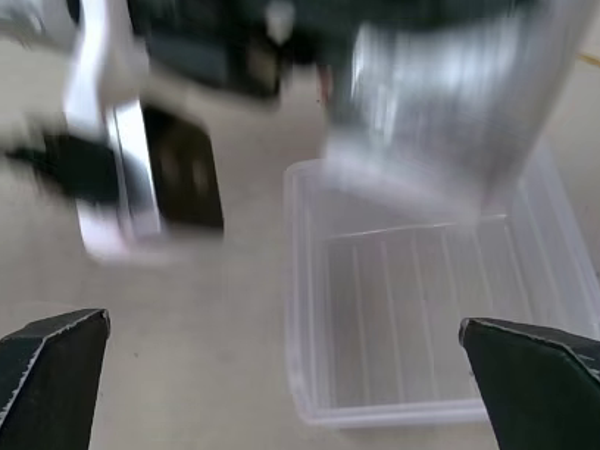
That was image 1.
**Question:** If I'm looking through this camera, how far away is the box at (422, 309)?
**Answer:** That's 24.7 cm.

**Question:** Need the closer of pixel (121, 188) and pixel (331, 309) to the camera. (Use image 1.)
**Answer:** Pixel (121, 188), it seems.

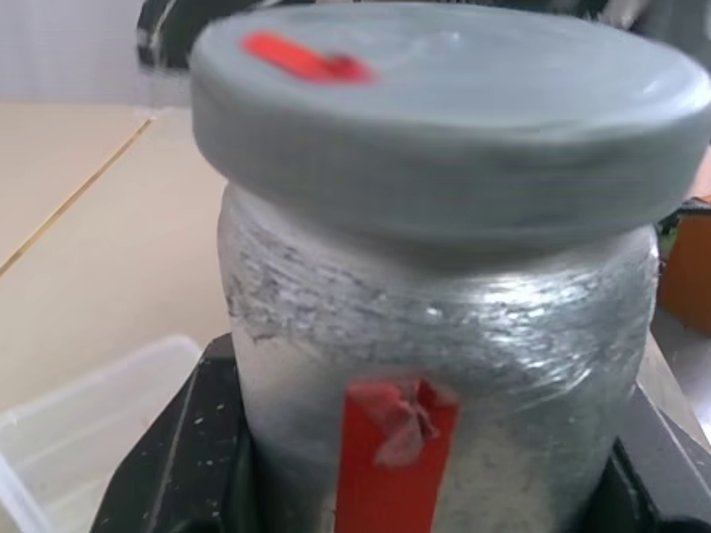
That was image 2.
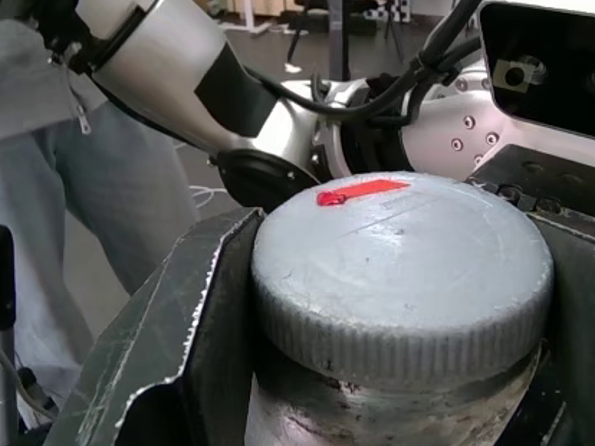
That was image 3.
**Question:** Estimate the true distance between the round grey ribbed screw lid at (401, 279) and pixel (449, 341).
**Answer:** Close to 1.0 cm.

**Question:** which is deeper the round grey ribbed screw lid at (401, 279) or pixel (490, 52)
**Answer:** Pixel (490, 52).

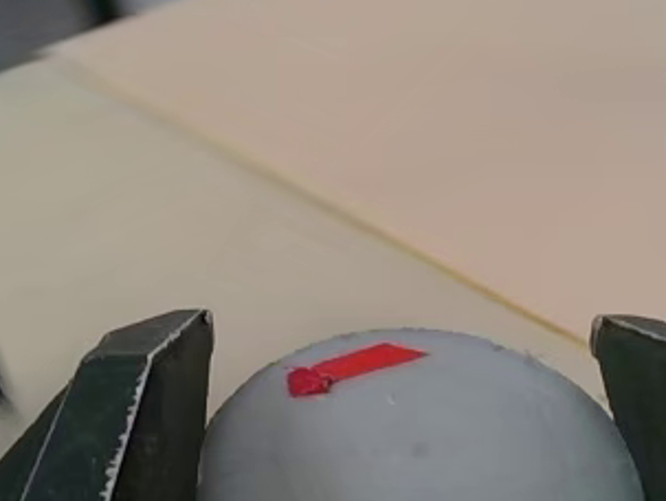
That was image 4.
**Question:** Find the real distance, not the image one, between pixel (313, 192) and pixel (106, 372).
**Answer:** Looks like 42.1 cm.

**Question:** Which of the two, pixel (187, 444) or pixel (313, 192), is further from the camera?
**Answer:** Pixel (313, 192) lies farther out.

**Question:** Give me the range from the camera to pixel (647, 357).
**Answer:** Depth: 8.9 cm.

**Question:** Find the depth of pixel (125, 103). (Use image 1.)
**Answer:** 15.1 cm from the camera.

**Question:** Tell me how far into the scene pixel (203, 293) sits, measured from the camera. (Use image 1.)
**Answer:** Close to 26.9 cm.

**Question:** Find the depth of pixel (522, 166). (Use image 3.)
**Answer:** Pixel (522, 166) sits about 14.8 cm away.

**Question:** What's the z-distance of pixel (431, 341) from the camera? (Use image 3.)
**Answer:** Maybe 7.2 cm.

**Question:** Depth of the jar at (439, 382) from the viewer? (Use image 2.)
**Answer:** Approximately 5.5 cm.

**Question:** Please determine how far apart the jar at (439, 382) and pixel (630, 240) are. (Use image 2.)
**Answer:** Looks like 2.2 cm.

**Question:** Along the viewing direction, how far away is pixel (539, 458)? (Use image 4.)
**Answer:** The depth is 8.6 cm.

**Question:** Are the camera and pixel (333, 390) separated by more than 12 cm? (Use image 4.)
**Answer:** No

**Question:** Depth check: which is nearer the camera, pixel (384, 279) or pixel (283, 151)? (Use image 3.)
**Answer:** pixel (384, 279)

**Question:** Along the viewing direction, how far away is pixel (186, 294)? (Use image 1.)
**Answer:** 27.0 cm from the camera.

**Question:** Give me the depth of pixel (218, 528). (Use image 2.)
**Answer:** Close to 5.8 cm.

